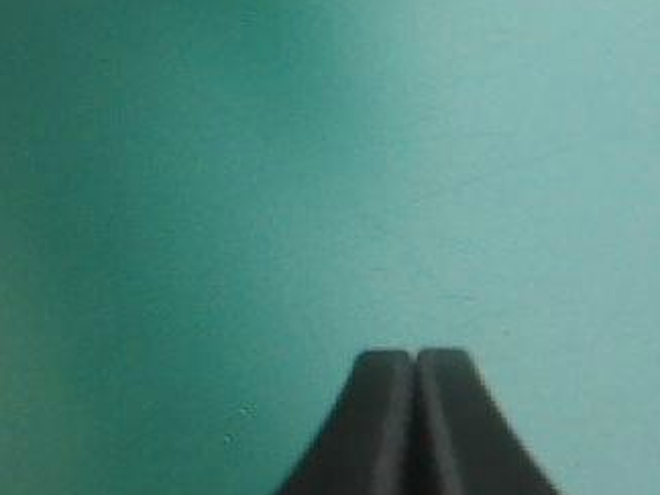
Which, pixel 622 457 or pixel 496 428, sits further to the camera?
pixel 622 457

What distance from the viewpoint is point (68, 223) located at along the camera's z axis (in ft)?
1.740

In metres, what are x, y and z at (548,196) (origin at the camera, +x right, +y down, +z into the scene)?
(0.108, -0.025, 0.490)

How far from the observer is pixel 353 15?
553 mm

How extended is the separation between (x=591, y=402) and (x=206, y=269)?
0.195 meters

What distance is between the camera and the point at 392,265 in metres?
0.490

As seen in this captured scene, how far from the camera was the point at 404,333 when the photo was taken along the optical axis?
47.6cm

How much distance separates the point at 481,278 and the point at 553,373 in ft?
0.185

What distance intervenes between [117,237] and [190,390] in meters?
0.092

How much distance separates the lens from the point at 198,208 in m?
0.521

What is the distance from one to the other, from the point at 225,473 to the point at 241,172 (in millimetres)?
151

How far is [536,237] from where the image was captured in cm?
48.3

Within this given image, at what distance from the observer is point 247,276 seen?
1.645ft

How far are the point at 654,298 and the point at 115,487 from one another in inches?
10.17

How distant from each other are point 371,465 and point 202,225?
43.3cm

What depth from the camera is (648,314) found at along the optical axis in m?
0.459

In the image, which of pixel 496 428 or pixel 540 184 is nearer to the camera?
pixel 496 428

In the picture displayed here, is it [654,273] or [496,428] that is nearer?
[496,428]

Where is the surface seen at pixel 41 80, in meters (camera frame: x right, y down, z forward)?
(-0.159, -0.093, 0.570)

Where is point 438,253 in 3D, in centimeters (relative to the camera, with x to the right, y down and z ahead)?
(5.3, 0.3, 48.8)

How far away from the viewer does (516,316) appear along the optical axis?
0.469 m
